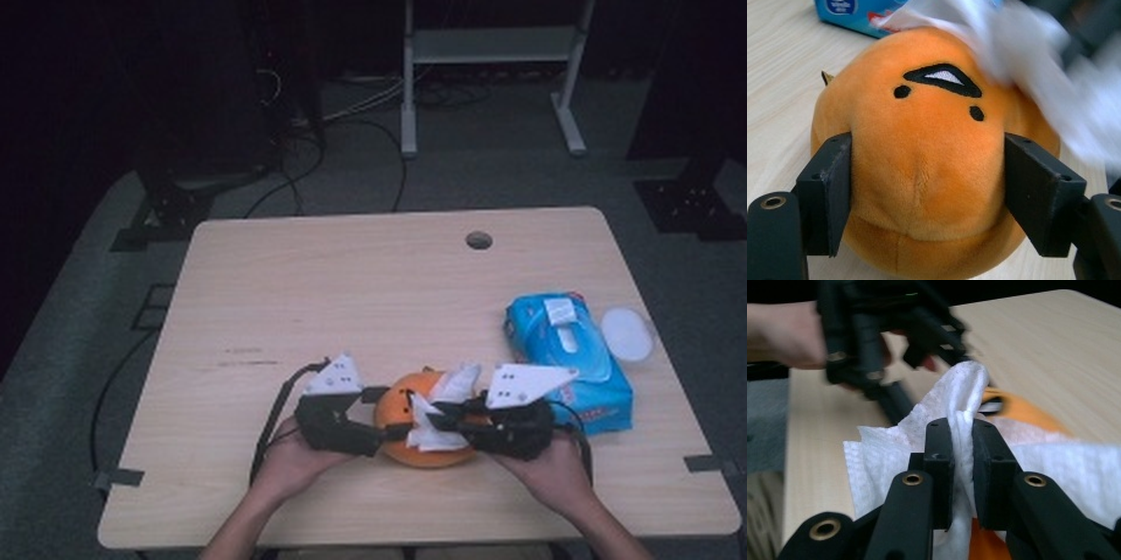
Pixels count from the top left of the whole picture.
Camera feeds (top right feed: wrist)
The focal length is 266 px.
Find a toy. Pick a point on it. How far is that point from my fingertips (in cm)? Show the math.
Where the fingertips would meet: at (926, 151), depth ≈ 11.4 cm
Toy: at (932, 170), depth ≈ 7.9 cm
Ahead = object depth - fingertip depth = 7.9 - 11.4 = -3.5 cm
Right of the fingertips ≈ -0.1 cm
Down from the fingertips ≈ 0.4 cm
Straight-line distance = √(ahead² + right² + down²) = √((-3.5)² + (-0.1)² + 0.4²) = 3.5 cm
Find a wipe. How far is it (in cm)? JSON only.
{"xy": [1095, 109], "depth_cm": 9.1}
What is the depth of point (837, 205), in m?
0.075
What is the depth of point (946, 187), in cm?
7.8
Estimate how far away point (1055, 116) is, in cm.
9.5
